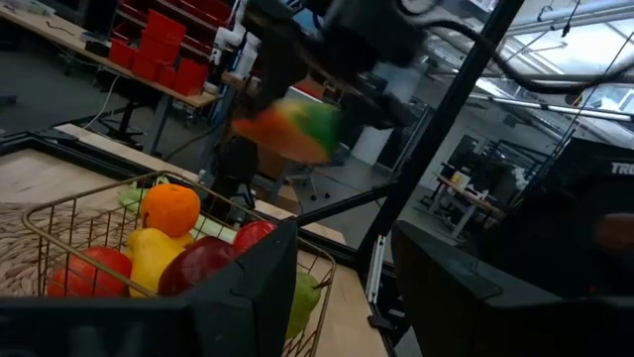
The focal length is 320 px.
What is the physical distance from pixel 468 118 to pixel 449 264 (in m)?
5.56

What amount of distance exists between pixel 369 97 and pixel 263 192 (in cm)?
222.1

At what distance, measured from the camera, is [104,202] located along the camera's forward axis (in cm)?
55.9

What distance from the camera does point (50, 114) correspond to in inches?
100.60

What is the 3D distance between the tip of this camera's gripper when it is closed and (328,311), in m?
0.52

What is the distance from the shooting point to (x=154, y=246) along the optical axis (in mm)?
340

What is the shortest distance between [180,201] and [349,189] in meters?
4.07

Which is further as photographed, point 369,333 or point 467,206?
point 467,206

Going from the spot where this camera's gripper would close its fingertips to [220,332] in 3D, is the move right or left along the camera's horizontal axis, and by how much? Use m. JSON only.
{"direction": "left", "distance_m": 0.023}

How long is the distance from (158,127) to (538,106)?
16.684 ft

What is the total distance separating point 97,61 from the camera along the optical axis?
1.88 meters

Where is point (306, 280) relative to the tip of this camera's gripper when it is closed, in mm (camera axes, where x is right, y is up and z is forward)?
(-23, -83, 224)

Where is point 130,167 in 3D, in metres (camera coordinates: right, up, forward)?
(-0.407, 0.031, 0.687)

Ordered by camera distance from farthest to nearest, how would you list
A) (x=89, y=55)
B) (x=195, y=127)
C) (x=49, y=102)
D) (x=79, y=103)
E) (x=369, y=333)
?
(x=195, y=127), (x=79, y=103), (x=49, y=102), (x=89, y=55), (x=369, y=333)

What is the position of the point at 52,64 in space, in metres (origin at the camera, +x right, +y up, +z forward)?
(-3.104, 1.352, 3.686)

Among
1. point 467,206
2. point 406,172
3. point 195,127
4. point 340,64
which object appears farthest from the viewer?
point 467,206

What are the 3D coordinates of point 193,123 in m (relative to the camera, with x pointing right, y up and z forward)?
(-1.429, 0.660, 3.644)

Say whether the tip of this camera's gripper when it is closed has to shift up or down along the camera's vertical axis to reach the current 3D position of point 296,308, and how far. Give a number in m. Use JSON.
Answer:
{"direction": "down", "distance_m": 0.110}

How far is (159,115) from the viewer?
7.796 feet

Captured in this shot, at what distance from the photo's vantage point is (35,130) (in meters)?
0.63

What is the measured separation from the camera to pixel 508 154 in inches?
190.13

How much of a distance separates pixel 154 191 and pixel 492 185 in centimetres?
530.3

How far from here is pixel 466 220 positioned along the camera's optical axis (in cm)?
470.6

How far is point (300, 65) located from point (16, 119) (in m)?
2.94

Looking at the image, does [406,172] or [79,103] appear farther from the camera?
[79,103]

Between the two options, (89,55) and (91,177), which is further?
(89,55)

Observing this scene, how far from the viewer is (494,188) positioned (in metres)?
4.86
